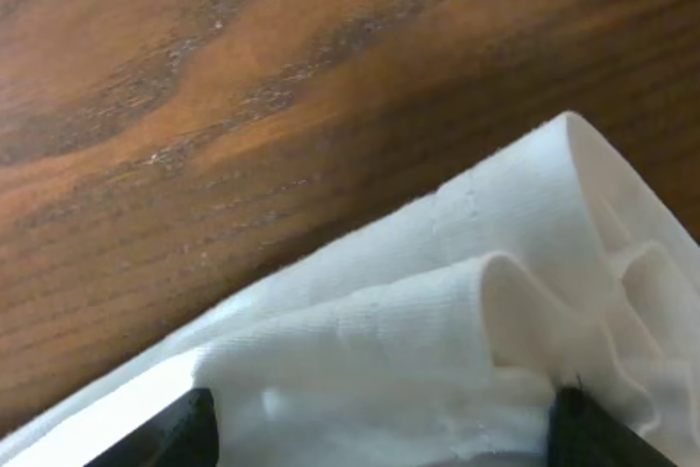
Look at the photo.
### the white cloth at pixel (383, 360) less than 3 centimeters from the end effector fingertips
yep

